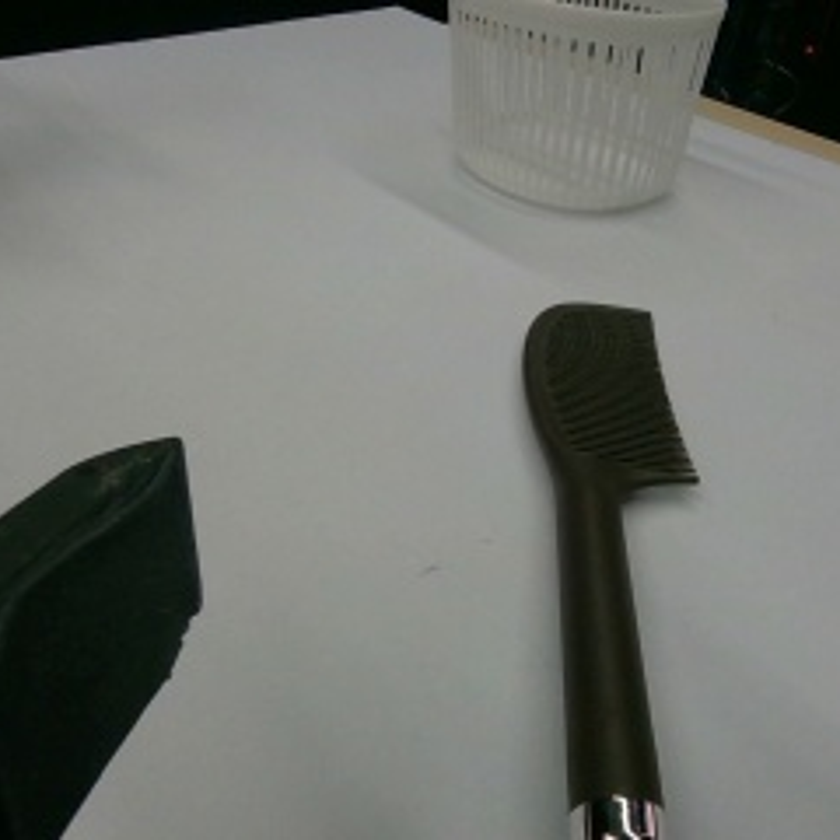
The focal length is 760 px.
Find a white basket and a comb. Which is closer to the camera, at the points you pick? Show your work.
White basket: pixel (579, 71), depth: about 33.5 cm
Comb: pixel (589, 365), depth: about 27.6 cm
Compare the depths: 27.6 < 33.5
Closer: comb
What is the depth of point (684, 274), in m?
0.344
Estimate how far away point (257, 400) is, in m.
0.261
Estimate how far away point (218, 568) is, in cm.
20.7
